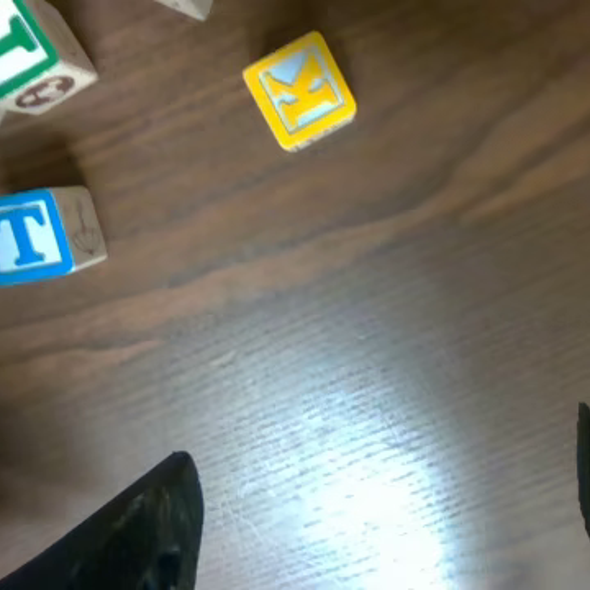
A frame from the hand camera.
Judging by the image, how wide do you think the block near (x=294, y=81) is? ~3.0 cm.
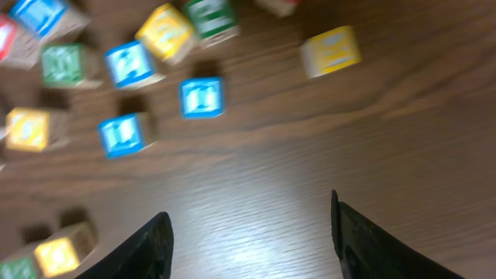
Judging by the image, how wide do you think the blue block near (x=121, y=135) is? ~3.4 cm.
